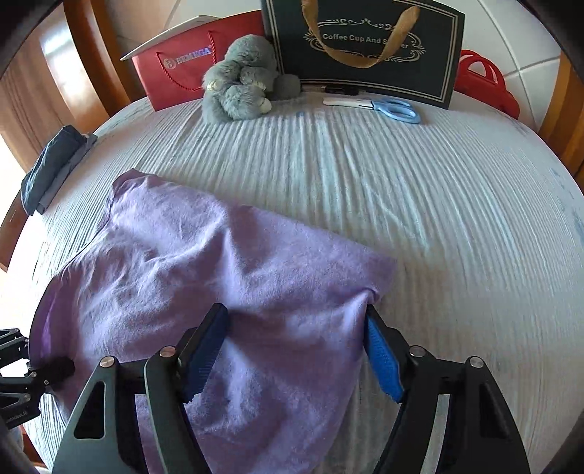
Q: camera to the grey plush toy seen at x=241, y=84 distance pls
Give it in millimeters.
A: 222mm.
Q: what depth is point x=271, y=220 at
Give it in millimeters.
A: 142mm.
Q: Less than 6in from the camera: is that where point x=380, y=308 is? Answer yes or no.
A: Yes.
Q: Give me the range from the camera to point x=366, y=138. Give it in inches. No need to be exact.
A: 8in.
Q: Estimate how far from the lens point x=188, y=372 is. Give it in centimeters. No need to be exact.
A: 6cm.
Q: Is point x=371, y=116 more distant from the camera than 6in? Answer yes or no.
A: Yes.
